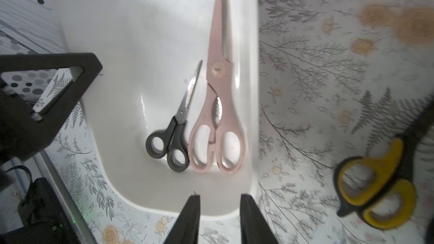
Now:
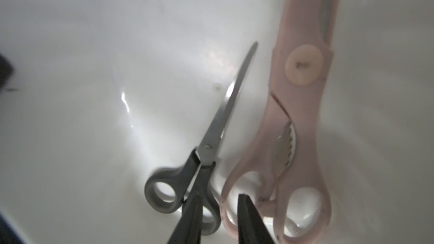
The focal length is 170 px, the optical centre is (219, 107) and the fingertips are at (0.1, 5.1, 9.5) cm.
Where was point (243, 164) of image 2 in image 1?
[198, 123]
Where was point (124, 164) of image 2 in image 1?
[136, 126]
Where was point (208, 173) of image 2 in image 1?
[181, 128]
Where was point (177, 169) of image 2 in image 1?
[164, 129]
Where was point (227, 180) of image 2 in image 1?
[191, 131]
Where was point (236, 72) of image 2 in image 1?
[194, 73]
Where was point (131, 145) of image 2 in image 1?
[141, 115]
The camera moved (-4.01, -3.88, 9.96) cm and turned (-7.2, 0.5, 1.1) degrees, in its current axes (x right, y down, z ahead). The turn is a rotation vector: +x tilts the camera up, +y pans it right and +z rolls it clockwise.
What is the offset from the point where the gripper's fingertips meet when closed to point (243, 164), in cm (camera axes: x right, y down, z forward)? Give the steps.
Match in image 1: (198, 123)
Lens distortion: small
With the camera's turn undone = (198, 123) rotated by (7.2, -0.5, -1.1) degrees = (197, 102)
Shift in y = 102 - 164 = -62 px
Pixels from centre = 102 - 107 = -5 px
Depth = (focal length × move down - pixels from centre × move ahead) / shift = (170 × (-3.88) - (-5) × 9.96) / (-62) = (-659.6 - (-49.8)) / (-62) = -609.8 / (-62) = 9.8 cm
Right of the camera ≈ 1.4 cm
Down from the camera ≈ 3.1 cm
Offset = (right, down, depth) - fingertips = (1.4, 3.1, 9.8) - (0.1, 5.1, 9.5) = (1.3, -2.0, 0.3) cm
Between the fingers? maybe
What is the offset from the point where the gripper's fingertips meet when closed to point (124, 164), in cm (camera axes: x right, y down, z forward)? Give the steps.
Match in image 1: (136, 126)
Lens distortion: small
With the camera's turn undone = (136, 126) rotated by (7.2, -0.5, -1.1) degrees = (135, 106)
Shift in y = 106 - 164 = -58 px
Pixels from centre = 106 - 107 = -1 px
Depth = (focal length × move down - pixels from centre × move ahead) / shift = (170 × (-3.88) - (-1) × 9.96) / (-58) = (-659.6 - (-9.96)) / (-58) = -649.64 / (-58) = 11.2 cm
Right of the camera ≈ -6.3 cm
Down from the camera ≈ 3.5 cm
Offset = (right, down, depth) - fingertips = (-6.3, 3.5, 11.2) - (0.1, 5.1, 9.5) = (-6.4, -1.6, 1.7) cm
Between the fingers? no
